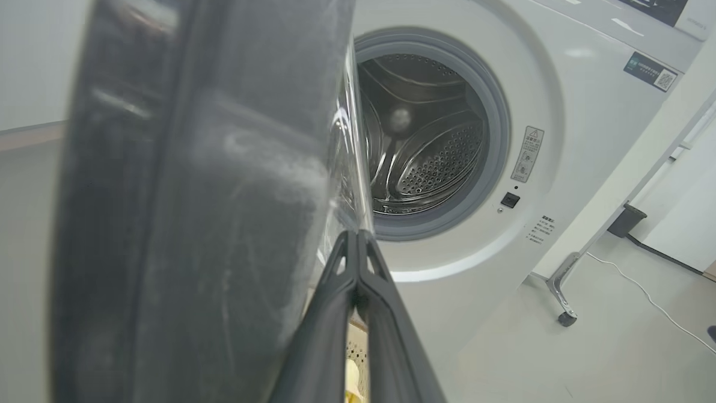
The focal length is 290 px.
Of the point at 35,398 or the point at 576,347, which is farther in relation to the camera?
the point at 576,347

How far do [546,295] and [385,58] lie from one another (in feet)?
4.487

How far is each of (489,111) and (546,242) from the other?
0.236 m

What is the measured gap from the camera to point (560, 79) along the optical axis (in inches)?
15.52

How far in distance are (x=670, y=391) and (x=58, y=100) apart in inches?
93.34

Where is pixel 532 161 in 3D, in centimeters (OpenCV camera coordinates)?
(27.0, -6.2, 45.7)

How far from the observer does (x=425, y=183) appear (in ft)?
1.742

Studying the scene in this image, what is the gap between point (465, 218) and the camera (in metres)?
0.511

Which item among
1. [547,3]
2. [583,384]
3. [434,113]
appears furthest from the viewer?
[583,384]

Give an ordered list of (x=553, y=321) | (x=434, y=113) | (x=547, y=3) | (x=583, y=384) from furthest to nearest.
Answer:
(x=553, y=321) → (x=583, y=384) → (x=434, y=113) → (x=547, y=3)

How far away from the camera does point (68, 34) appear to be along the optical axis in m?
0.832

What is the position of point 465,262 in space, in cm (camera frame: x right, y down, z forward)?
(19.5, 11.1, 52.9)

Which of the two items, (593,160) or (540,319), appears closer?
(593,160)

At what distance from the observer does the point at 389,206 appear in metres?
0.557

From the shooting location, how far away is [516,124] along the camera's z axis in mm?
443

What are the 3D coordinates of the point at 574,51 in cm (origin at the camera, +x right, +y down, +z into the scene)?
(27.9, -19.4, 37.9)

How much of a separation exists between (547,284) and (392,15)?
132.9 centimetres

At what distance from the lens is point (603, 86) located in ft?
1.272

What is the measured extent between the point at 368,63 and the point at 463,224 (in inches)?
12.16

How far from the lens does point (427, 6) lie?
0.404 m

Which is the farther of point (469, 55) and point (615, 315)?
point (615, 315)

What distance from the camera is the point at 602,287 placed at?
162.0 centimetres

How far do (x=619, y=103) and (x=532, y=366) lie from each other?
0.834 meters
